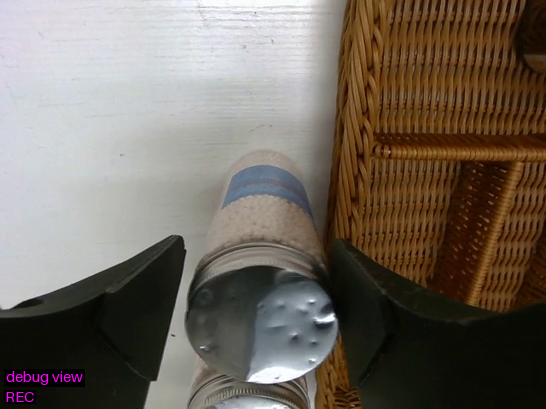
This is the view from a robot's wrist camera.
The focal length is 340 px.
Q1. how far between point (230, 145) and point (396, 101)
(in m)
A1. It's about 0.121m.

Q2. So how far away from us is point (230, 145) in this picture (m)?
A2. It's roughly 0.245m from the lens.

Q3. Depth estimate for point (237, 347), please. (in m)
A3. The depth is 0.126m.

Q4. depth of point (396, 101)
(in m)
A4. About 0.231m.

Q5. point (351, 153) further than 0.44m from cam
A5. No

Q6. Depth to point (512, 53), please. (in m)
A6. Maybe 0.220m.

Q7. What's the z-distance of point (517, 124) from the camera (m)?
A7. It's 0.239m away.

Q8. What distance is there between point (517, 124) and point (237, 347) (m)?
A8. About 0.250m.

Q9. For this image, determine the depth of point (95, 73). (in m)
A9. About 0.222m.

